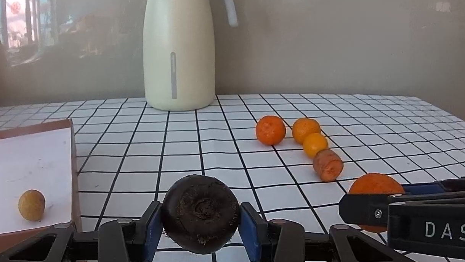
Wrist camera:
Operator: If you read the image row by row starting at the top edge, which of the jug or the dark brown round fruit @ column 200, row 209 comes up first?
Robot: The jug.
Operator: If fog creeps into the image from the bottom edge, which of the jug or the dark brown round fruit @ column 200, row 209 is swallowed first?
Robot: The dark brown round fruit.
